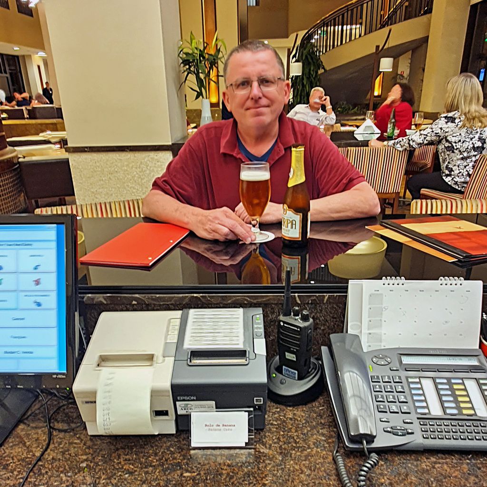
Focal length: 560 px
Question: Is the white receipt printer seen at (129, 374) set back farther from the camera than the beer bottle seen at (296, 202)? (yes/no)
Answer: no

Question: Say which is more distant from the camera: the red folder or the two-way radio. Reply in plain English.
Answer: Out of the red folder and the two-way radio, the one further from the camera is the red folder.

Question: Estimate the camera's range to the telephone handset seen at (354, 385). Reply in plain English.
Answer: The scene depth at the telephone handset seen at (354, 385) is 36.0 inches.

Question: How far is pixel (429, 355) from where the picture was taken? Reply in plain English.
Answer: The camera is separated from pixel (429, 355) by 39.0 inches.

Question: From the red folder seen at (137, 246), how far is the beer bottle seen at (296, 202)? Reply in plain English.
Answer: distance from the red folder seen at (137, 246) to the beer bottle seen at (296, 202) is roughly 15.0 inches

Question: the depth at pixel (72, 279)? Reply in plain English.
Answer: In camera coordinates, pixel (72, 279) has a depth of 36.6 inches.

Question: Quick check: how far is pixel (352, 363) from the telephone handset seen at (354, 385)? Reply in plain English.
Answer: The straight-line distance between pixel (352, 363) and the telephone handset seen at (354, 385) is 1.8 inches.

